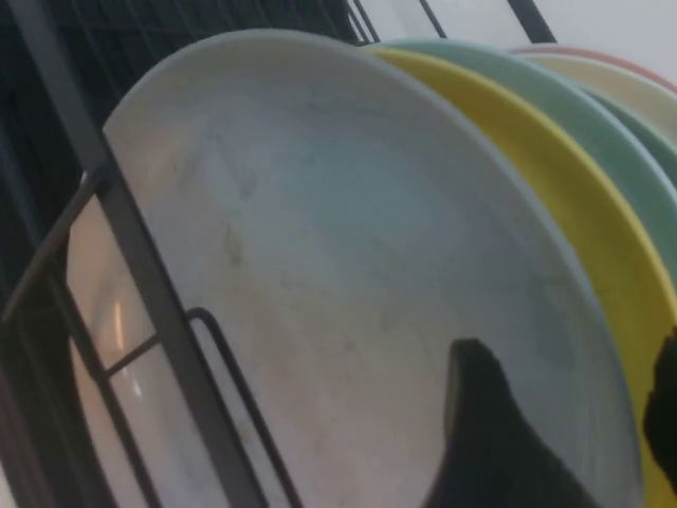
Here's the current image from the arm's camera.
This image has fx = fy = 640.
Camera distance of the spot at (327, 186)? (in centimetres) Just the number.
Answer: 16.4
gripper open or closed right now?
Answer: It's open, with a gap between the two dark fingers.
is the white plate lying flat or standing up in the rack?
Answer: standing on edge
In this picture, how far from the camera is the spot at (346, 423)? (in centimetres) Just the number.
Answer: 17.0
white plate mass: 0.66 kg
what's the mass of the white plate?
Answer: 0.66 kg
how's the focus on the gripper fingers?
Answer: blurry, out of focus
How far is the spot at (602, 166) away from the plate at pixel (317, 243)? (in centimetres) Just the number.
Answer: 7.2
